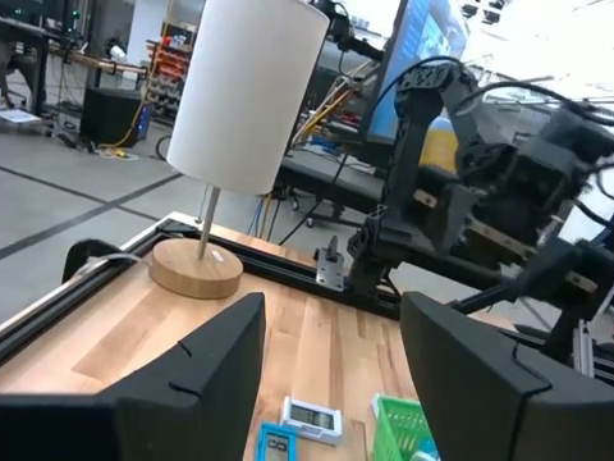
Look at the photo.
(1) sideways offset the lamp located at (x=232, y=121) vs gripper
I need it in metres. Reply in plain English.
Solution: 0.094 m left to line up with the lamp located at (x=232, y=121).
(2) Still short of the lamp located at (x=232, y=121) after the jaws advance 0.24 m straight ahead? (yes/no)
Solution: Yes
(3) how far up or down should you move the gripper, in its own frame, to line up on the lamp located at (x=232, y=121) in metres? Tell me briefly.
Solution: 0.014 m up in the tool frame.
